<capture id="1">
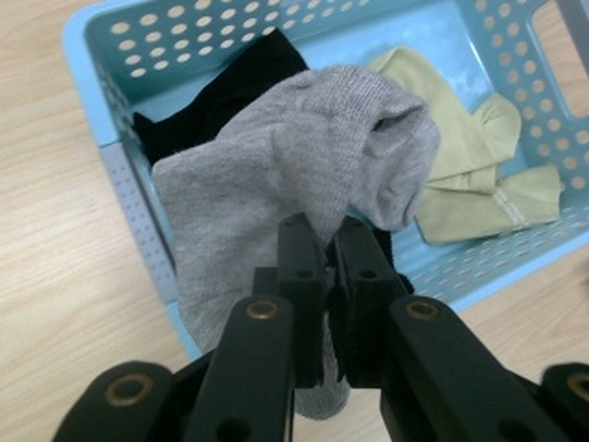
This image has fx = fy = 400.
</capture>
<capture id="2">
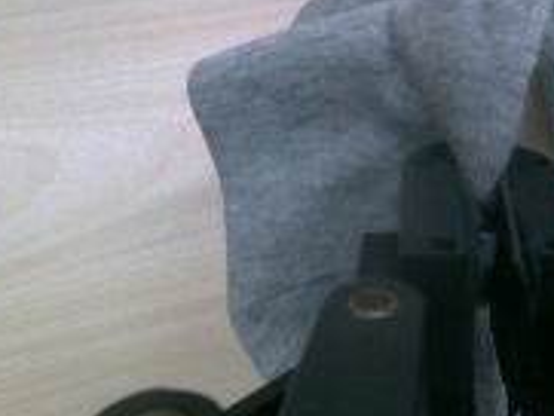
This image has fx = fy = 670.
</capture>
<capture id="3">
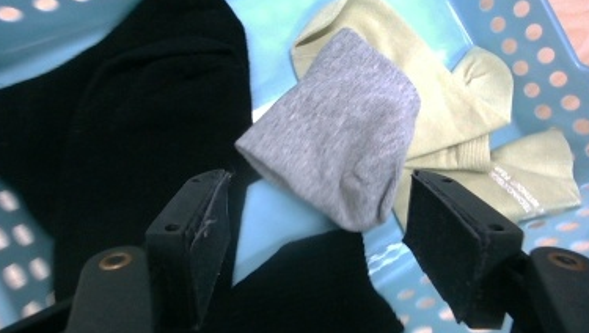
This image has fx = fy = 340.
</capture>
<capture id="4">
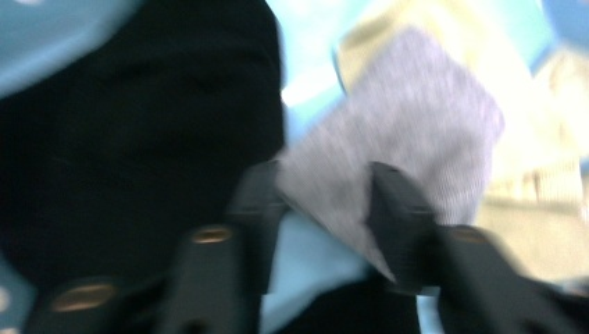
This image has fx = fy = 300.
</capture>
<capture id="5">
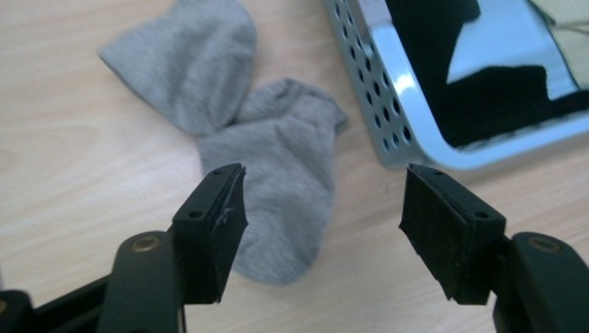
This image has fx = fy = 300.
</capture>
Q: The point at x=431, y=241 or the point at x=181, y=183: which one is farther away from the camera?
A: the point at x=181, y=183
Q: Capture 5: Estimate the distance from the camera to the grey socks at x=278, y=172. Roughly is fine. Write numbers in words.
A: nineteen centimetres
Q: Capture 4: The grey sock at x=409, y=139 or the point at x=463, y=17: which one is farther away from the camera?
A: the point at x=463, y=17
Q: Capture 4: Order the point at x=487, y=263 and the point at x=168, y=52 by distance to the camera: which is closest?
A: the point at x=487, y=263
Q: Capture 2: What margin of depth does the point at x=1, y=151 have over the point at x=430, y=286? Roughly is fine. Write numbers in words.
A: fifteen centimetres
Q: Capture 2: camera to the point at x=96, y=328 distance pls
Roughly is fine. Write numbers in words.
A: twenty-three centimetres
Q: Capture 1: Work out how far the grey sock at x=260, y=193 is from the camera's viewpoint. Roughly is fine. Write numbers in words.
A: twelve centimetres
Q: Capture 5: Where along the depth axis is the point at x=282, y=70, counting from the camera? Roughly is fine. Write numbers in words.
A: twenty centimetres
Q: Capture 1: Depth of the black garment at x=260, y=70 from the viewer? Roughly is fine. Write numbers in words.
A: twenty-seven centimetres
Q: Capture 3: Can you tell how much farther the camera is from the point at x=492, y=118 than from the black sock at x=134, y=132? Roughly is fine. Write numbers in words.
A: four centimetres
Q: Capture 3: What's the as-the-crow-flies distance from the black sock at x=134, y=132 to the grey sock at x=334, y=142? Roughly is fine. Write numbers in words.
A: nine centimetres
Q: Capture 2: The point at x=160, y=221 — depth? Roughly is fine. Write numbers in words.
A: twenty-three centimetres
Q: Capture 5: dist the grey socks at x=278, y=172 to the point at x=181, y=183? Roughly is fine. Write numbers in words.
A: six centimetres
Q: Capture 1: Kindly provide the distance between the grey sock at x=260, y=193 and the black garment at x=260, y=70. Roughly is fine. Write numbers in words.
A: seventeen centimetres
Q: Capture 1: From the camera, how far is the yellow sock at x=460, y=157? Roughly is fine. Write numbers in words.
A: thirty centimetres
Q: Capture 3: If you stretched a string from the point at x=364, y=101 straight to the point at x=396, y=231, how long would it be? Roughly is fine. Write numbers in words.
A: eight centimetres
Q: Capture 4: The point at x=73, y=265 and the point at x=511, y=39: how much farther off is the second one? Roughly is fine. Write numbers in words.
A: five centimetres
